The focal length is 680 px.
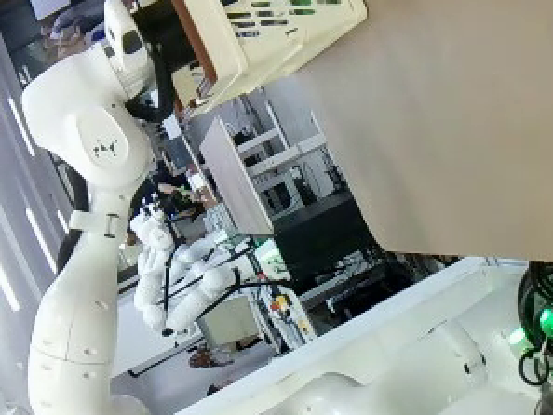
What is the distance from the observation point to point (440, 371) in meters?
0.891

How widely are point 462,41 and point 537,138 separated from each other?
0.118 metres

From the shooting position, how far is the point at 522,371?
85.7 cm

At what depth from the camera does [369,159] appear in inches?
37.72

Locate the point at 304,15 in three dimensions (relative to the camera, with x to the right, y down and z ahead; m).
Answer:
(0.027, -0.212, 0.729)

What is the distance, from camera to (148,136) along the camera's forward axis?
864 millimetres

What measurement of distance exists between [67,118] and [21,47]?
6.119 meters

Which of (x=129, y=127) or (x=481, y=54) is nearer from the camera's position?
(x=481, y=54)

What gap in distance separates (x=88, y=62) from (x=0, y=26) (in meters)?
6.184

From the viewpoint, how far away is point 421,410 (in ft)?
2.871

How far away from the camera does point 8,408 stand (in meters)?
3.829

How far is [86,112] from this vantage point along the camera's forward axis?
79.9cm

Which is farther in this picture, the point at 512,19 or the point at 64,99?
the point at 64,99

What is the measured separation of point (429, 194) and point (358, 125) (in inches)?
6.96

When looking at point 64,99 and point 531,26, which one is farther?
point 64,99

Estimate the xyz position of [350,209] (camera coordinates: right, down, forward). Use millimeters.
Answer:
(354, 8, 3222)

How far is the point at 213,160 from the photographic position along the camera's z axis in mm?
3640

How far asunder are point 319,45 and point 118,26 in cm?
24.0

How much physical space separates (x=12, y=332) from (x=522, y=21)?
4.826 meters

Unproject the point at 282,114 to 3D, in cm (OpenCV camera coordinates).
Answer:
(2.6, -55.4, 401.4)

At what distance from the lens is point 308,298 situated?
3.550 m
